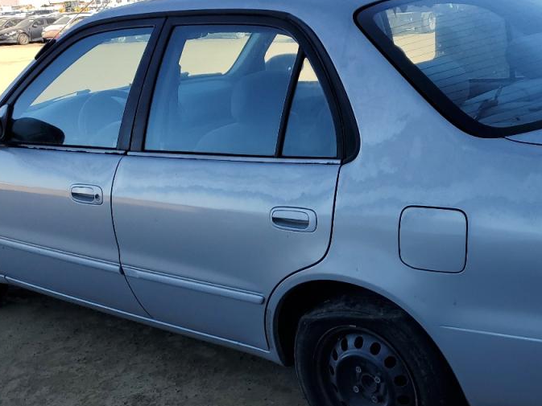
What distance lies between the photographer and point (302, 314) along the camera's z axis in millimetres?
3151

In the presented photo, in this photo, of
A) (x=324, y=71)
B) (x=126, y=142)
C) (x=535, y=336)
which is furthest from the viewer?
(x=126, y=142)

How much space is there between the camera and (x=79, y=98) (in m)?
4.08

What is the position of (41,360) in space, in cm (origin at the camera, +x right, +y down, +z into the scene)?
(-113, 79, 436)

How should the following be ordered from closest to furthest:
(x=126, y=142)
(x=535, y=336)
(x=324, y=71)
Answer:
1. (x=535, y=336)
2. (x=324, y=71)
3. (x=126, y=142)

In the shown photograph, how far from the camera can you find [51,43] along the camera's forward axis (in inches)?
164

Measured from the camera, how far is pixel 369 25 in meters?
2.93

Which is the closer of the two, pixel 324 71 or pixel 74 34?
pixel 324 71

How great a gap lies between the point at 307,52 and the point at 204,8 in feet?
2.12

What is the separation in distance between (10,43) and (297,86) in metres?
41.3

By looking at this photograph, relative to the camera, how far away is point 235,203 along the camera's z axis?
3.12m

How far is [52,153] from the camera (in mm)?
3967

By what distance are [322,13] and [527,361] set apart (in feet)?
4.54

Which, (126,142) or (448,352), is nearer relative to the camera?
(448,352)

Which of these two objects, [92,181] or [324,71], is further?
[92,181]

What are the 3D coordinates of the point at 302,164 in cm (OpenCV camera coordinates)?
(11, -13, 295)

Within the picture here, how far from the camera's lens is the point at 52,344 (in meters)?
4.54

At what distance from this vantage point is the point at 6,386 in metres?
4.12

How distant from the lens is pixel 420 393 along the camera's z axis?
2.77m

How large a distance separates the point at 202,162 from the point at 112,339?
62.9 inches

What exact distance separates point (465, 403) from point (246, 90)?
4.64 feet

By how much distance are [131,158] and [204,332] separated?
30.0 inches

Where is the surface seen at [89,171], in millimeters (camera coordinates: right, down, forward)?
(-754, -127, 3735)
